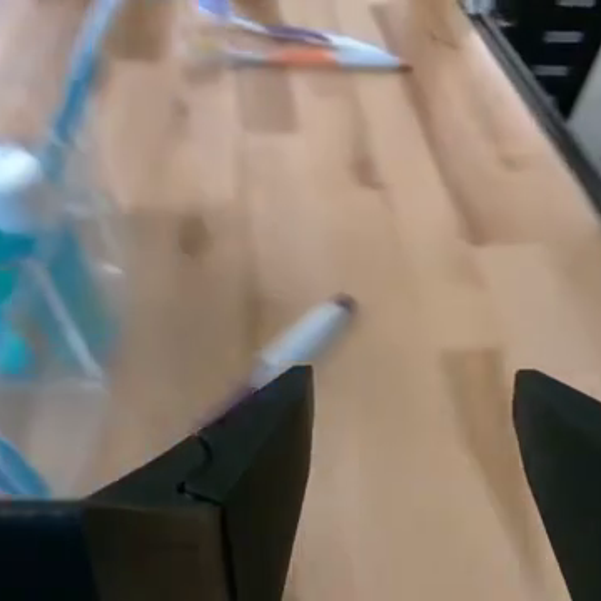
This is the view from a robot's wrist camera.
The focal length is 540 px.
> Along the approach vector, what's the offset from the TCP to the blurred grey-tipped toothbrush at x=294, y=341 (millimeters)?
139 millimeters
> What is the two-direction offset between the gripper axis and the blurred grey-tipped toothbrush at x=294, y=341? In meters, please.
0.043 meters to the left / 0.049 meters down
